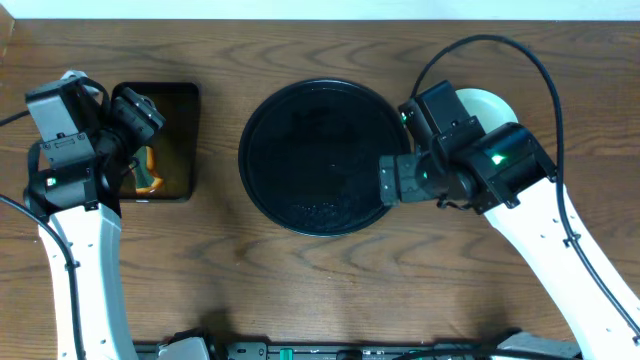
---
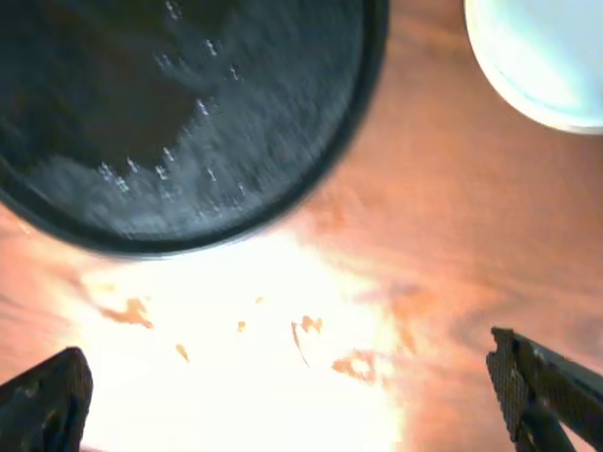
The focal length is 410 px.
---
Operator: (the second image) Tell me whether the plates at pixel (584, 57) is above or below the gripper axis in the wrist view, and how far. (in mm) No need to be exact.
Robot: up: 60
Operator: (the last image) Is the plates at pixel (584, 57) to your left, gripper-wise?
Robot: no
